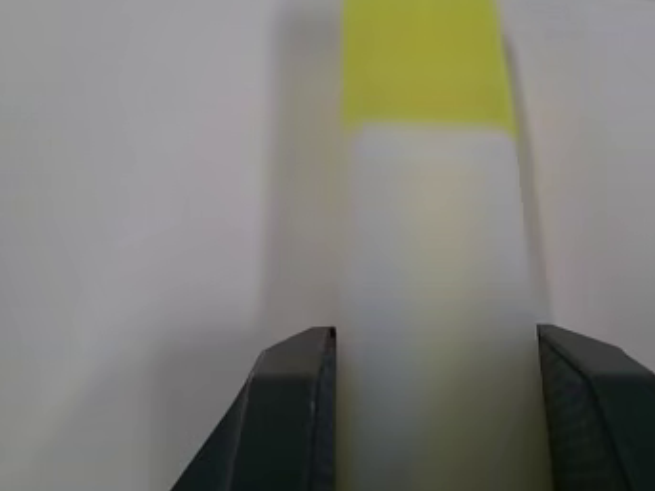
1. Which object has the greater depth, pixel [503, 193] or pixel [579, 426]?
Pixel [503, 193]
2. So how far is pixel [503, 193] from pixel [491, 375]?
0.03 m
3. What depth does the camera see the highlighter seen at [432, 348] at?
0.09 m
